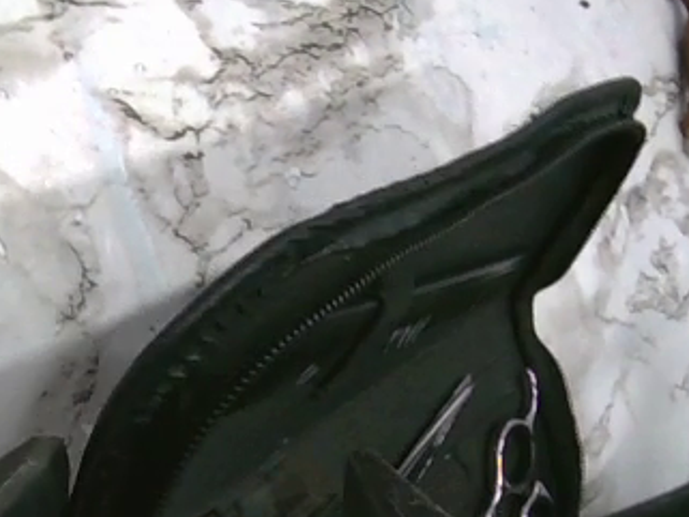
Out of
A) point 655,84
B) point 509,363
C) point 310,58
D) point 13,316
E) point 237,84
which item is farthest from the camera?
point 655,84

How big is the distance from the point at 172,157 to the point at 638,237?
0.283m

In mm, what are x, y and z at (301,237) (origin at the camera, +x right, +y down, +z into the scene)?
(-8, -4, 150)

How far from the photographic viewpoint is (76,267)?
19.0 centimetres

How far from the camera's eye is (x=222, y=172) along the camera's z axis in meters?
0.231

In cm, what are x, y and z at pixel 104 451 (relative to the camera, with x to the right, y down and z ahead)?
(-4.2, 3.4, 14.3)

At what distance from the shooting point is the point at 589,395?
14.36 inches

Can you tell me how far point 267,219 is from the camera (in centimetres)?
24.0

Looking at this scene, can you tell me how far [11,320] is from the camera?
175 millimetres

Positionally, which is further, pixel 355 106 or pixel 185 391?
pixel 355 106

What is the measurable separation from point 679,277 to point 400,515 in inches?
15.33

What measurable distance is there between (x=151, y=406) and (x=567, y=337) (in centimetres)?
25.3

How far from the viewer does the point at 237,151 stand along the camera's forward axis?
0.777 feet

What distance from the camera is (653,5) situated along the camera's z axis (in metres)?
0.496

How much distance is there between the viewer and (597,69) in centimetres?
42.7

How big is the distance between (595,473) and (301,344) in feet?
0.765

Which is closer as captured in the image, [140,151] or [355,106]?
[140,151]

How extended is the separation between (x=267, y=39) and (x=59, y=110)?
0.079 m

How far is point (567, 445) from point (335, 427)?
4.94 inches

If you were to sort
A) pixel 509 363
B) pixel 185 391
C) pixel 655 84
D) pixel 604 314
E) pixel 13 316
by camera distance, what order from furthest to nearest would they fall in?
pixel 655 84
pixel 604 314
pixel 509 363
pixel 13 316
pixel 185 391

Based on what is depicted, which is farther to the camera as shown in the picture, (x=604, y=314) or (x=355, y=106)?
(x=604, y=314)

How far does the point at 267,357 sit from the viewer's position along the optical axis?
0.513 feet

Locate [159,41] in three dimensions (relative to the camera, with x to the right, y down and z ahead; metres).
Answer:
(-0.048, -0.056, 0.223)
